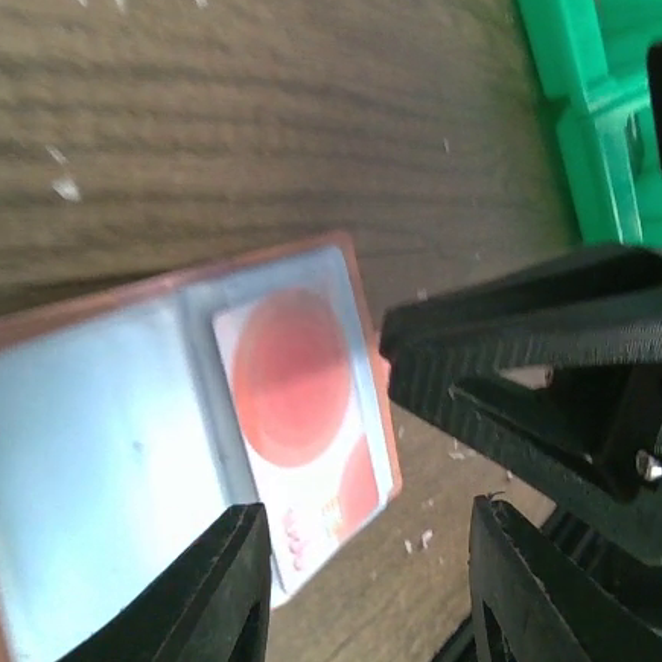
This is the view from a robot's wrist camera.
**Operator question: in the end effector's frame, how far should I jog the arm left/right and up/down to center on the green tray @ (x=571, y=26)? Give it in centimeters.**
11.8 cm right, then 8.2 cm up

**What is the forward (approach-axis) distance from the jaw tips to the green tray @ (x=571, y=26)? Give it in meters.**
~0.313 m

